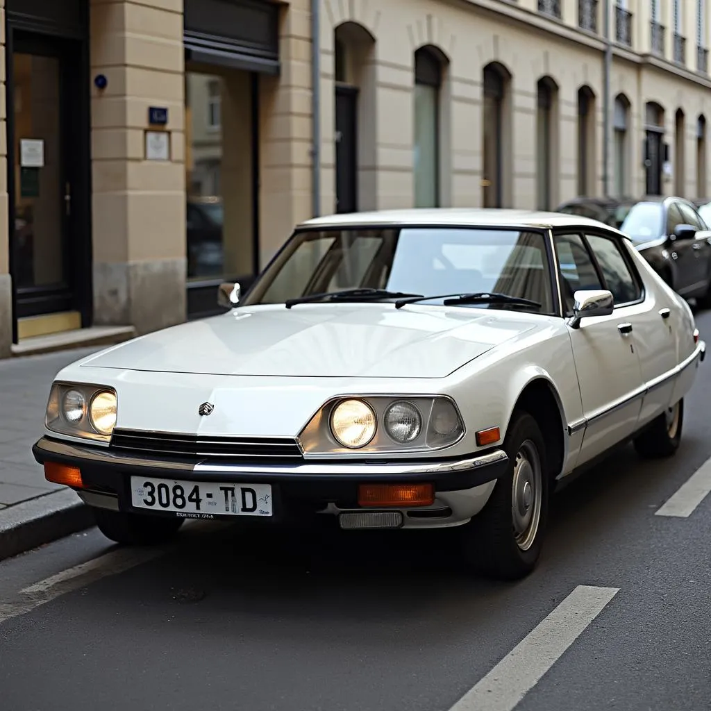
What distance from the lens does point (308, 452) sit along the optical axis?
177 inches

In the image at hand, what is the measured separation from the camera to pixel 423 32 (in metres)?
20.2

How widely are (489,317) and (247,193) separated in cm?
1166

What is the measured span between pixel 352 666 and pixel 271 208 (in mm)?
13152

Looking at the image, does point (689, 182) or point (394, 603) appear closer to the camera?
point (394, 603)

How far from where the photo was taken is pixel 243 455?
179 inches

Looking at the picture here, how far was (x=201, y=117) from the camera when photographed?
51.7 feet

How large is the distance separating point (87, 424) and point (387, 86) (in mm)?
15048

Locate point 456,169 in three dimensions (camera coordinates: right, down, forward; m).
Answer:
(1.68, -3.08, 21.80)

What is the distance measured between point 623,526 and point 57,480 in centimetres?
260

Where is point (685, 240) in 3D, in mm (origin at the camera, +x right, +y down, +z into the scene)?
(4127, -1437, 16422)

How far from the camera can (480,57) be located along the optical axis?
2230 centimetres

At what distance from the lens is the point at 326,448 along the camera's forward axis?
4523 millimetres

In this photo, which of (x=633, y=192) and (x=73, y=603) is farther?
(x=633, y=192)

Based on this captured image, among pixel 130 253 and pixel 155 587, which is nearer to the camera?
pixel 155 587

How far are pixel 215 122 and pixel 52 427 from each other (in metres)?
11.6

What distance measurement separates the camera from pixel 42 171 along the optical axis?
1298 cm

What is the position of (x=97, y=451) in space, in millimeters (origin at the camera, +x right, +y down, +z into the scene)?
(-947, 353, 4824)

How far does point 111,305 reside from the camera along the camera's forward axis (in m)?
13.4

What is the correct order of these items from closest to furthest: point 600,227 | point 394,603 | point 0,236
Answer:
1. point 394,603
2. point 600,227
3. point 0,236

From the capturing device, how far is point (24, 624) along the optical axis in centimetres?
468

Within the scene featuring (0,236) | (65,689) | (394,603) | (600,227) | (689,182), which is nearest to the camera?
(65,689)

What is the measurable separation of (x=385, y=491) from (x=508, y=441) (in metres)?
0.62
